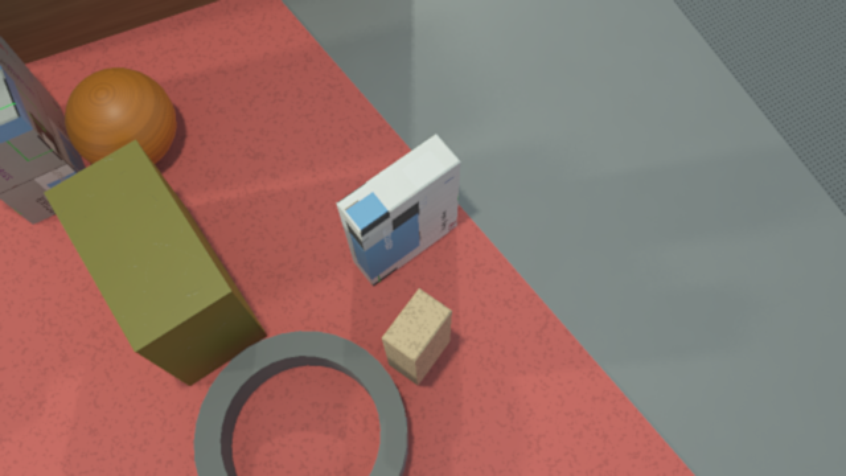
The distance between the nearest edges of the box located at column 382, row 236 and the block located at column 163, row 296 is 5.9 centimeters.
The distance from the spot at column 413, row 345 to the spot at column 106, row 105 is 20.1 centimeters.
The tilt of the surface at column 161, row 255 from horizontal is 0 degrees.
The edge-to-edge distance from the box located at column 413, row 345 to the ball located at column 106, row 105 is 16.5 centimeters.
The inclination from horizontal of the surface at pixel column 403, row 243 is 90 degrees.
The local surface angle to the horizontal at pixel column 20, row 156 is 90 degrees.
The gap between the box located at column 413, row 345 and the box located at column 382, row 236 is 3.1 centimeters.
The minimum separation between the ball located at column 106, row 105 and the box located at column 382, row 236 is 11.7 centimeters.
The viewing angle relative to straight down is 21 degrees.
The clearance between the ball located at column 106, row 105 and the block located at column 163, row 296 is 2.2 centimeters.
